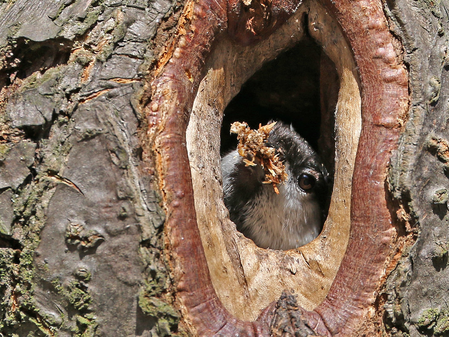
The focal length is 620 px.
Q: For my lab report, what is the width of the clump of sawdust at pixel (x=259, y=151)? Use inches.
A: 0.6 inches
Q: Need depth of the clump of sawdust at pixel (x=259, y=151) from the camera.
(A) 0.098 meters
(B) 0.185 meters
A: B
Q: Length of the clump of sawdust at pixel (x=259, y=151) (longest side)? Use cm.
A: 2.2 centimeters
